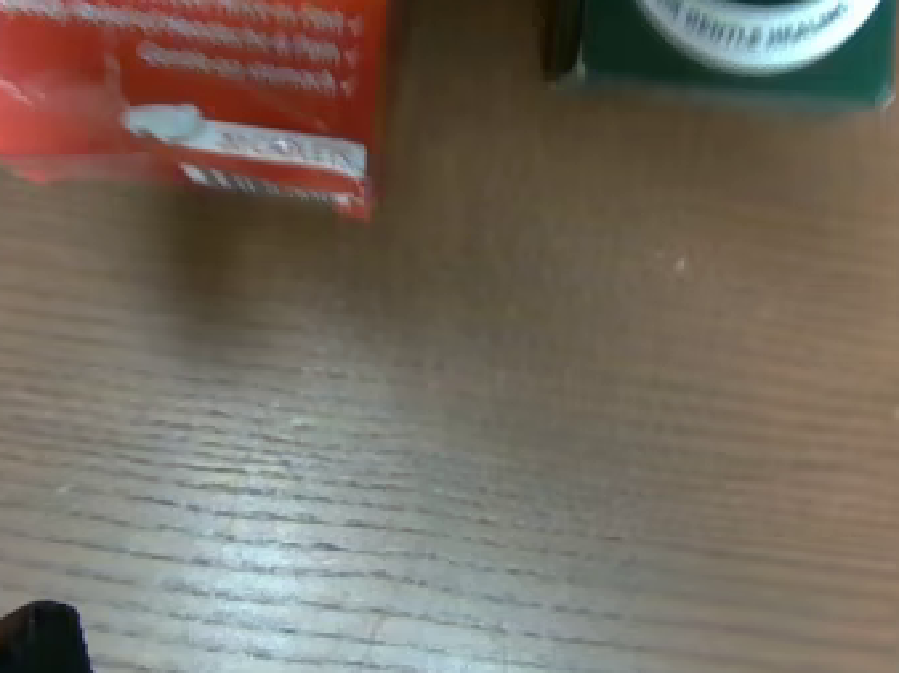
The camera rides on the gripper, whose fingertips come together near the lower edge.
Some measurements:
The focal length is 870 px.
In 3D, how far are the fingertips from the red Panadol packet?
Answer:
10.5 centimeters
